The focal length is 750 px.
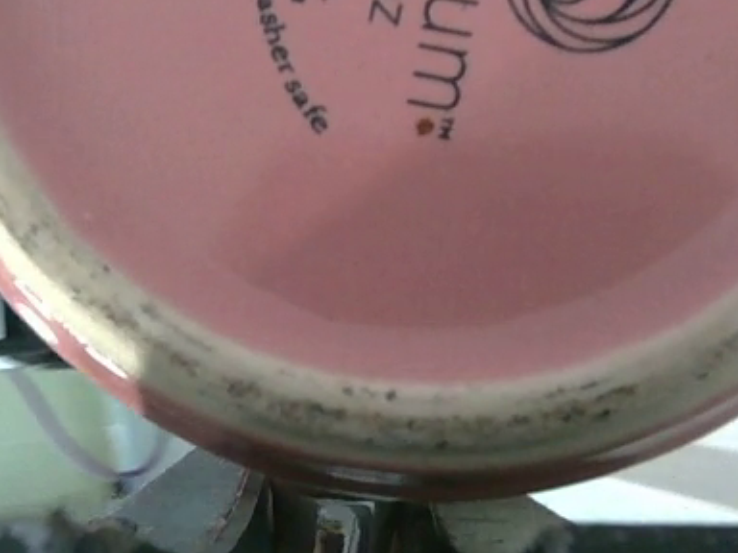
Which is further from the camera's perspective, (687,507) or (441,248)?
(687,507)

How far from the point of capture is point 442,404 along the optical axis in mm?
70

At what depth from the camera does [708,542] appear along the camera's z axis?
3.4 cm

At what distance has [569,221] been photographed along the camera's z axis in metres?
0.069

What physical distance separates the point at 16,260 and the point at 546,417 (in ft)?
0.171

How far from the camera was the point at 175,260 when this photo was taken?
70 mm

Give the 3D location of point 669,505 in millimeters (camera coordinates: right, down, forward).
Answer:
(82, 63, 206)

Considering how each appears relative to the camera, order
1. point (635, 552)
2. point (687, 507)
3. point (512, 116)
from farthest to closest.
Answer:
point (687, 507)
point (512, 116)
point (635, 552)

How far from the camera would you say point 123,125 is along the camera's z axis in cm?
7.0

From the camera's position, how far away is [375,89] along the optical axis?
0.227 ft

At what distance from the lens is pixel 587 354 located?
70 millimetres

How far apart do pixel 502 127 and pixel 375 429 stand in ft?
0.099

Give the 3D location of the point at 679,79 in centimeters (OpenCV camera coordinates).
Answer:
(2.8, -1.8, 6.9)

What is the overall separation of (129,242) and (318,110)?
2.2cm

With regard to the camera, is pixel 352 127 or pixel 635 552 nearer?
pixel 635 552

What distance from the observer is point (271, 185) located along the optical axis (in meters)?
0.070

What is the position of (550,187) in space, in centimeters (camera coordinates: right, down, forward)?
(1.6, -0.8, 6.9)

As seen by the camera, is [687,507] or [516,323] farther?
[687,507]

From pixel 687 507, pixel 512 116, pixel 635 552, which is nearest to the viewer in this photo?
pixel 635 552

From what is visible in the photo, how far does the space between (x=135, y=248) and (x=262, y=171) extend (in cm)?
1.4

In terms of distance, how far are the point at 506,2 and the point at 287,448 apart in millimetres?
46

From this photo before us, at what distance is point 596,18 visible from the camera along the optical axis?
0.224 ft

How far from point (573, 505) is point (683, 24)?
0.207 meters
